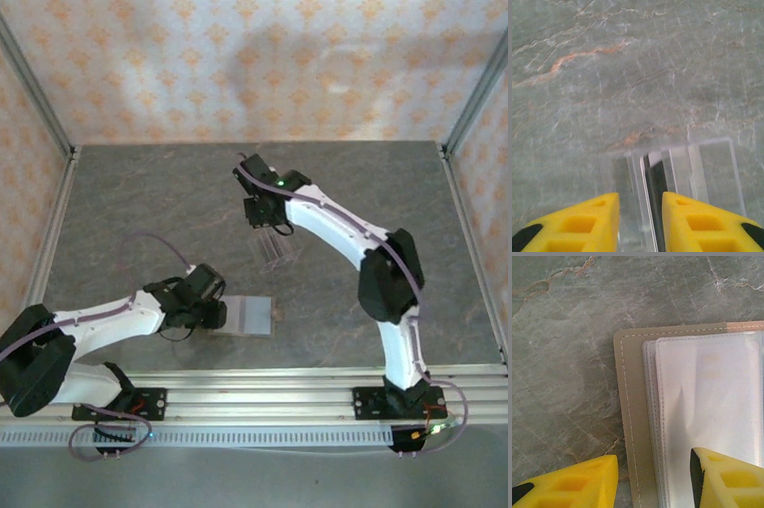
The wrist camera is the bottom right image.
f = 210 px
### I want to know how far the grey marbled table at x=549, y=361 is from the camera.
~0.099 m

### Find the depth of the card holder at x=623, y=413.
~0.106 m

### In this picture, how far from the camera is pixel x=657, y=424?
~0.104 m

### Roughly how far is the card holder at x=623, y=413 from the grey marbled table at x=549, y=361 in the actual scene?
~0.043 m

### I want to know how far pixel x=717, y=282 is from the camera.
~0.106 m

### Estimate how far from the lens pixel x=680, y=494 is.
~0.110 m

